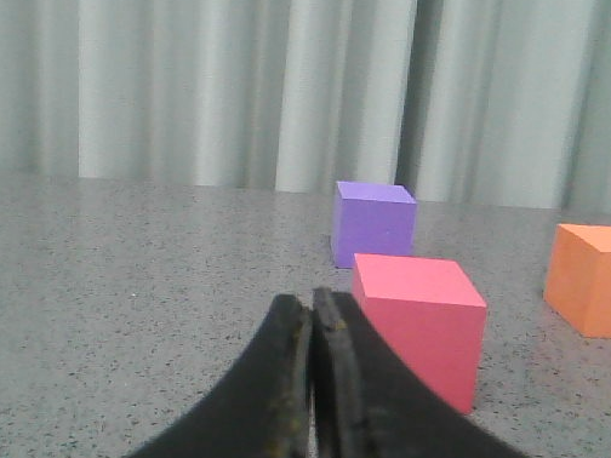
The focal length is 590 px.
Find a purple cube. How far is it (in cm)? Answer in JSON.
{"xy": [375, 215], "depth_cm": 47.7}
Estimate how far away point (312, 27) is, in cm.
67.4
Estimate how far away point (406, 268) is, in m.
0.330
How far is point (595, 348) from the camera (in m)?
0.389
